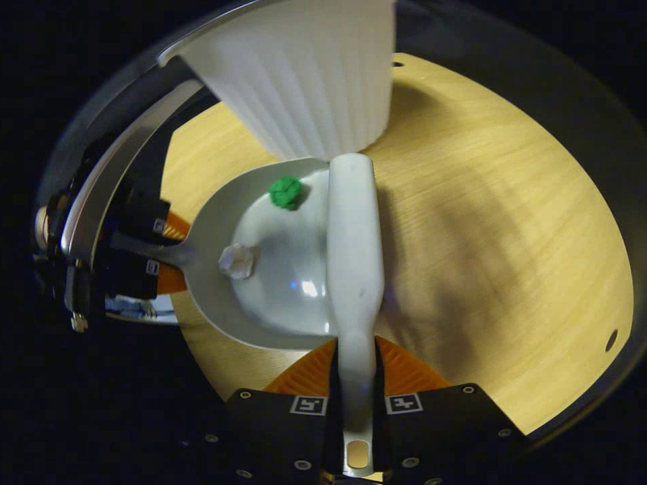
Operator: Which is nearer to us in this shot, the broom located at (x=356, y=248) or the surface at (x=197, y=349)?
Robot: The broom located at (x=356, y=248) is closer to the camera.
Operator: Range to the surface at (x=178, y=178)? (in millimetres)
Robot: That's 374 mm.
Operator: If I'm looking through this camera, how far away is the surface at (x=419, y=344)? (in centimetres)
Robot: Looks like 18.8 cm.
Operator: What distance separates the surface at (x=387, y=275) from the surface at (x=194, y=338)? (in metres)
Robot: It comes to 0.306 m.
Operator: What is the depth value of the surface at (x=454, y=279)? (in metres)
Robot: 0.196 m, roughly.
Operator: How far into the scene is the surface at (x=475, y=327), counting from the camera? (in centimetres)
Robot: Estimated at 17.4 cm.
